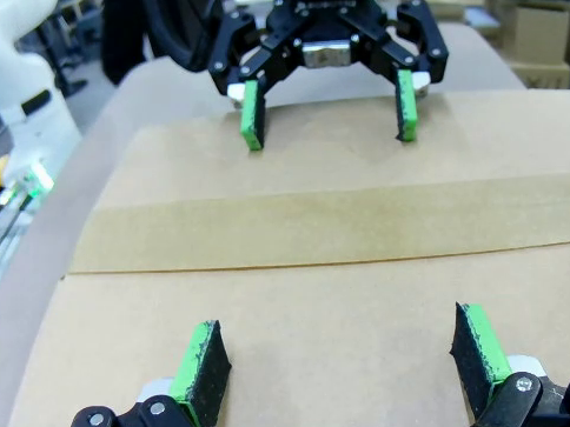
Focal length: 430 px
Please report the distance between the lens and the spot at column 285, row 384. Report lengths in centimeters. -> Approximately 13.6cm.
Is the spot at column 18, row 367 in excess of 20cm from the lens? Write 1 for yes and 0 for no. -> 1
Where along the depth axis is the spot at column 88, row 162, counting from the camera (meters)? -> Approximately 0.497m.
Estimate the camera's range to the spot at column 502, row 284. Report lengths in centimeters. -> It's about 15.0cm away.
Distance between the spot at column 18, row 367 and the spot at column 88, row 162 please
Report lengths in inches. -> 11.1in
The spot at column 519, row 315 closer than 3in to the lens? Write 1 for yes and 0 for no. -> 0
